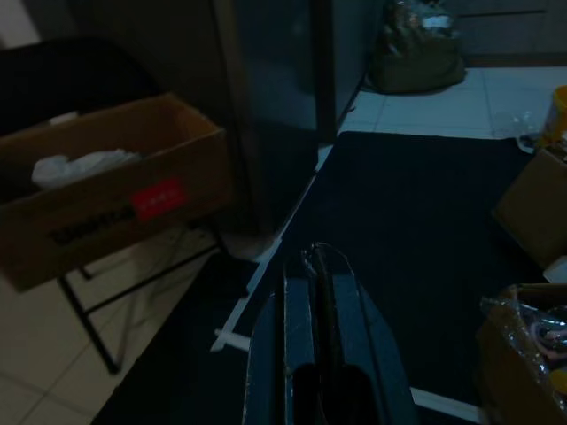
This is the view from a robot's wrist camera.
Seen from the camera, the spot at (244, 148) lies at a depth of 108.7cm.
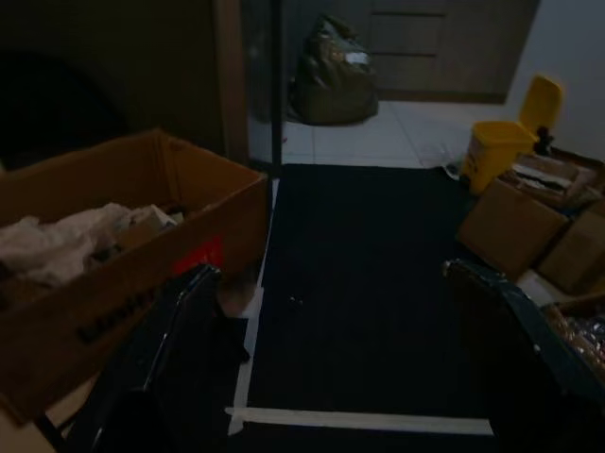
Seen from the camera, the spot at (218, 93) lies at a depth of 88.3cm.
